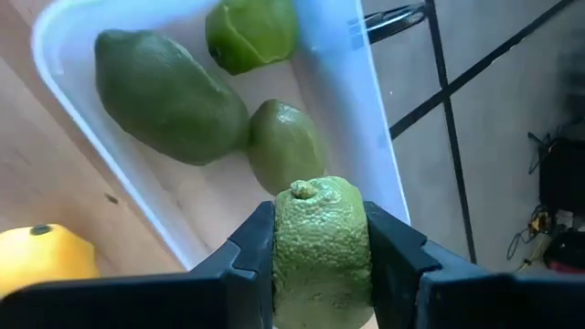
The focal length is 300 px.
Prompt: Does the gap between the lens and pixel 395,100 exceed 2300 mm?
Response: no

Prompt: What's the as-the-crow-flies distance from pixel 339,242 to pixel 395,100? In mm, please. Digits only.
Response: 1522

Prompt: From this vantage point, how far off is pixel 530,100? In mm, please. Digits only.
Response: 2292

